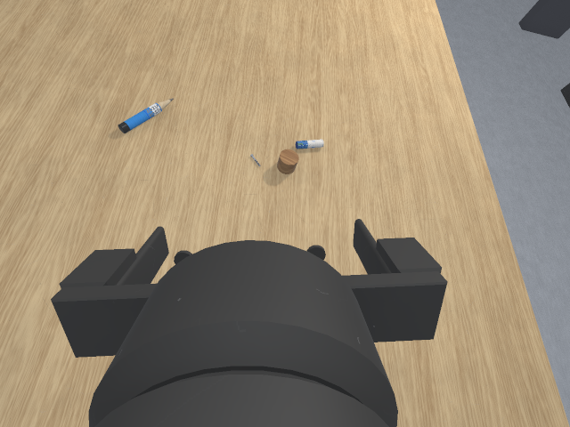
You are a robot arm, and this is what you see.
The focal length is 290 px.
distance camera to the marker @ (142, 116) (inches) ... 18.8
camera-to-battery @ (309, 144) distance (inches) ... 20.6
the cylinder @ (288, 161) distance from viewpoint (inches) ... 18.8
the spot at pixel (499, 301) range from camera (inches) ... 18.6
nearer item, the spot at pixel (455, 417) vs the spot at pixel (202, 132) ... spot at pixel (455, 417)
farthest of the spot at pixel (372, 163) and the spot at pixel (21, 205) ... spot at pixel (372, 163)
